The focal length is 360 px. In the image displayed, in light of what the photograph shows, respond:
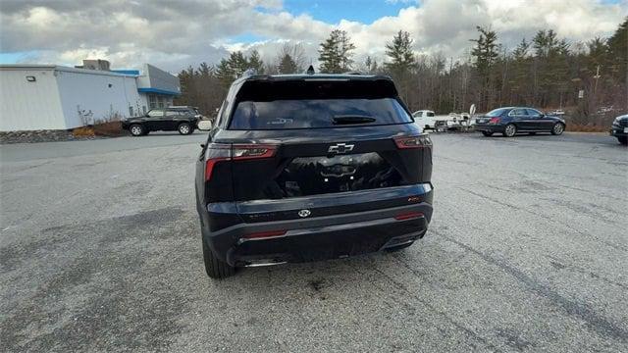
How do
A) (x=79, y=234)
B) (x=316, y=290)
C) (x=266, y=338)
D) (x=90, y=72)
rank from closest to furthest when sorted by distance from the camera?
(x=266, y=338)
(x=316, y=290)
(x=79, y=234)
(x=90, y=72)

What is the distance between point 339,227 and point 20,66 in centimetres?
2429

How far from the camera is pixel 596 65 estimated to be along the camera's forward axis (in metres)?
53.2

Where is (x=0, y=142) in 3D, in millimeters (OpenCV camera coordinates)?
(-16409, -1772, 18953)

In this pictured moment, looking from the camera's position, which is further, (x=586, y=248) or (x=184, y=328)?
(x=586, y=248)

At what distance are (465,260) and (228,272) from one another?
7.51ft

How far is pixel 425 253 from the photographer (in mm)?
3752

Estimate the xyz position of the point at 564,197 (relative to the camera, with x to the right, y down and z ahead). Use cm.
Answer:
(406, 34, 587)

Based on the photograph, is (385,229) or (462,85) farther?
(462,85)

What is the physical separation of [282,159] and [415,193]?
1128 mm

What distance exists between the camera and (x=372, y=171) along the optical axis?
279 cm

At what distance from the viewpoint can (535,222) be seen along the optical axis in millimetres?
4695

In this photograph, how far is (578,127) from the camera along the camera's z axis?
69.4 ft

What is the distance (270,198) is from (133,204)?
439 centimetres

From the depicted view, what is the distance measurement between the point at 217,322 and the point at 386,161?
1755 mm

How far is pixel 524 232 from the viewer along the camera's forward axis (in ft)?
14.1

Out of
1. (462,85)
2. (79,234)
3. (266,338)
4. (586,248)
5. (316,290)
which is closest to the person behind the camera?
(266,338)

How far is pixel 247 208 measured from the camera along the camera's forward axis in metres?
2.54

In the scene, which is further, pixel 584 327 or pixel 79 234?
pixel 79 234

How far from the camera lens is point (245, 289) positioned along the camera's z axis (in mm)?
3121

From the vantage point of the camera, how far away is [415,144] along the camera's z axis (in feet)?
9.59

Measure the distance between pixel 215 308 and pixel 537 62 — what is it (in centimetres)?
6918

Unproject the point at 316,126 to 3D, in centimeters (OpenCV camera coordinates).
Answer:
(2, -37, 271)
